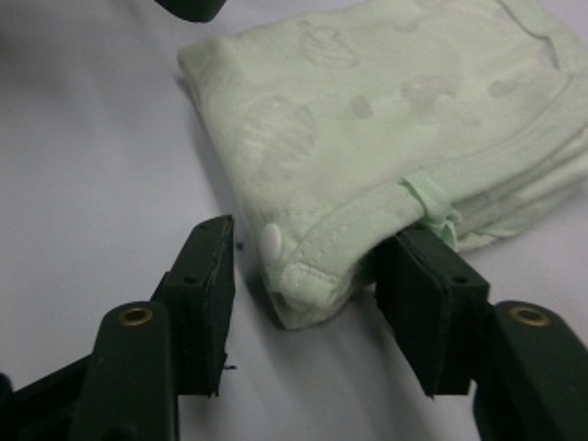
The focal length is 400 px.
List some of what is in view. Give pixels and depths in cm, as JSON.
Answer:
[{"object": "garment", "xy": [381, 118], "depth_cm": 10.4}, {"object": "white snap button", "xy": [271, 241], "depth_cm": 8.5}]

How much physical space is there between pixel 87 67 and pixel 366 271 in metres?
0.135

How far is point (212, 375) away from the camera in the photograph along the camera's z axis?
71mm

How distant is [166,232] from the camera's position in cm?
11.7

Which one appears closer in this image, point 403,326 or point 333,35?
point 403,326

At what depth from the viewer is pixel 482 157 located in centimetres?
9.6

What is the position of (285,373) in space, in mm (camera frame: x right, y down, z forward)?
(-2, 38, 100)

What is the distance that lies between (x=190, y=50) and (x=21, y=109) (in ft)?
0.223

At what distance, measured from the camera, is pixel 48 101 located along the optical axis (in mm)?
142

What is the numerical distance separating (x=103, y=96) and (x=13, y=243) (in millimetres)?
63

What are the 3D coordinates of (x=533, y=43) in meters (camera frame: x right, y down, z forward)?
(0.081, -0.060, 0.139)

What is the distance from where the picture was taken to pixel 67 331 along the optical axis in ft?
0.331

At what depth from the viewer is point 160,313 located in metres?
0.063

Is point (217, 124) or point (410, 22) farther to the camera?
point (410, 22)

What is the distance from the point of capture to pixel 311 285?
80mm

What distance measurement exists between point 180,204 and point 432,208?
0.074 metres

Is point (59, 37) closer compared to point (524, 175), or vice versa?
point (524, 175)

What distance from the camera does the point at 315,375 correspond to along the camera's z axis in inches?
3.93
